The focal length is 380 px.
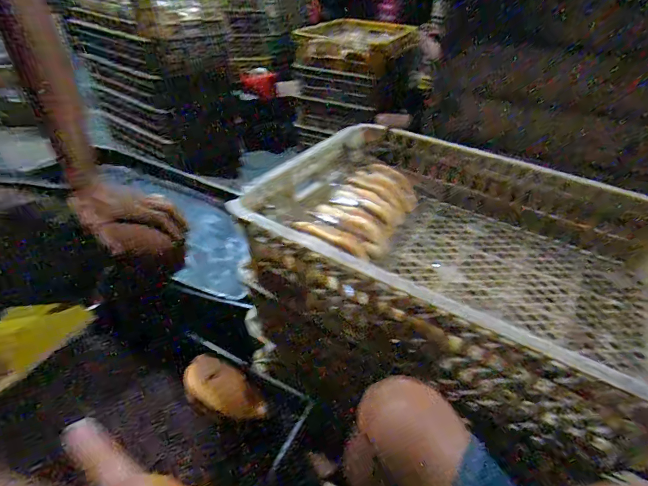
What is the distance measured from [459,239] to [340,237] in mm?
238

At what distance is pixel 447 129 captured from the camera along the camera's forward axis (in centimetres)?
113.9

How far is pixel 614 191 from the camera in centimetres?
58.2

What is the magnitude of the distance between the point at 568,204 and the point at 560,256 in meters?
0.092

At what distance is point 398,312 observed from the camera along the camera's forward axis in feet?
1.504

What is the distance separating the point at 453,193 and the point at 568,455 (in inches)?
19.39

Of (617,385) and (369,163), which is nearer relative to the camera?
(617,385)

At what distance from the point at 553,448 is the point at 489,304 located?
20.9cm

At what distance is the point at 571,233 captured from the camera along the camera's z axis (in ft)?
2.180

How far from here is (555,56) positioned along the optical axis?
2.076 ft

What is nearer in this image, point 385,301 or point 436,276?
point 385,301

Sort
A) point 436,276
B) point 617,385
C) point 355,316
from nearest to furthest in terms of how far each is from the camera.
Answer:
point 617,385 < point 355,316 < point 436,276

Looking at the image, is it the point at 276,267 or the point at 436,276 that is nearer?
the point at 276,267

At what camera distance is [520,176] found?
69.1 centimetres

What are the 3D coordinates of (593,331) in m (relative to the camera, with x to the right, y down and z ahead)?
(0.377, 0.123, 0.521)

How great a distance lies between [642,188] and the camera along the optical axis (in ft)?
1.827

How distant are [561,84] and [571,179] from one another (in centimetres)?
16.1

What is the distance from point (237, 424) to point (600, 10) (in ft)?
2.476

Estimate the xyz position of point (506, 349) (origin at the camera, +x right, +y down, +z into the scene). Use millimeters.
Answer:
(188, 109, 385)

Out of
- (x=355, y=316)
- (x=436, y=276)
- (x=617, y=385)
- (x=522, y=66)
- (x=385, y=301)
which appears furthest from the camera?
(x=522, y=66)

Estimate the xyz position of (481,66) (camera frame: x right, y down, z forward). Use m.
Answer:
(0.364, -0.405, 0.867)

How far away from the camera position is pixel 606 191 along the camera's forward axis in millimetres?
590

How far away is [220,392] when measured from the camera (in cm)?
56.5
